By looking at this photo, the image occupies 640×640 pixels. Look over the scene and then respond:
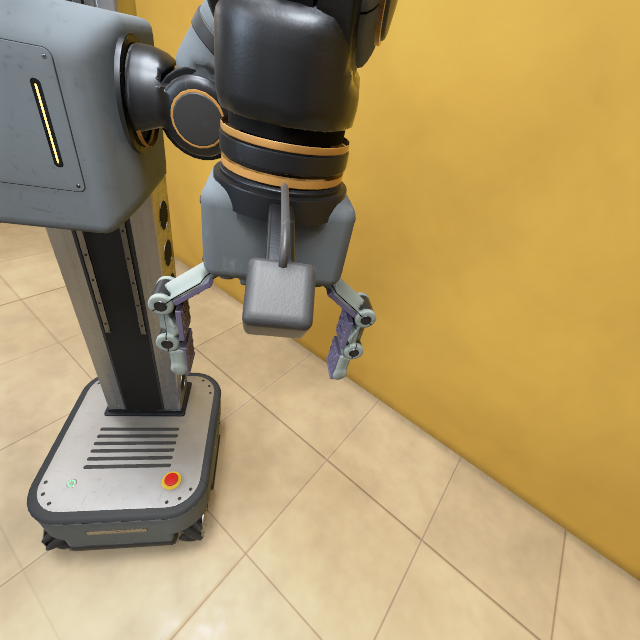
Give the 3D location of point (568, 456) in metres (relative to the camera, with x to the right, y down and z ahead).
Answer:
(0.811, 0.446, 1.090)

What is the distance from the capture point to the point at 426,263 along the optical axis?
3.681 ft

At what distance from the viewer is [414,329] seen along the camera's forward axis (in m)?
1.257

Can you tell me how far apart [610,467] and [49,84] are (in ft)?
4.998

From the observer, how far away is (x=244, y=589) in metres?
0.917

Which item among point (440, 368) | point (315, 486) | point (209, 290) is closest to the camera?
point (315, 486)

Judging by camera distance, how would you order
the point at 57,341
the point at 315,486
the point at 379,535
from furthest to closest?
1. the point at 57,341
2. the point at 315,486
3. the point at 379,535

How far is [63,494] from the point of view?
0.801 meters

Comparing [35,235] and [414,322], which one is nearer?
[414,322]

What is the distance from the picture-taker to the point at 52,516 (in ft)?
2.508

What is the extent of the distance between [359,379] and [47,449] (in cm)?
118.6

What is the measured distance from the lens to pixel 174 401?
983 millimetres

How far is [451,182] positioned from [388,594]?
1.209 meters

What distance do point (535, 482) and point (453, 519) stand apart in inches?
13.09

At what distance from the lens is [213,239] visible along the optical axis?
167 millimetres

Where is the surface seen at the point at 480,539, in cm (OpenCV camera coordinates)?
(54.2, 74.2, 112.8)

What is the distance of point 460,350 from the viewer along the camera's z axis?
1175 mm

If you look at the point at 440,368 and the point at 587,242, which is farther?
the point at 440,368

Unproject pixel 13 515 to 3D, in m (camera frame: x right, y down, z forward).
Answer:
(-0.877, 0.559, 0.955)

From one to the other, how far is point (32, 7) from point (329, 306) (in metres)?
1.222

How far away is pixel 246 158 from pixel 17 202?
452 mm

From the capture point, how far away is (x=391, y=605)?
3.104 feet

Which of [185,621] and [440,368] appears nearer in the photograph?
[185,621]
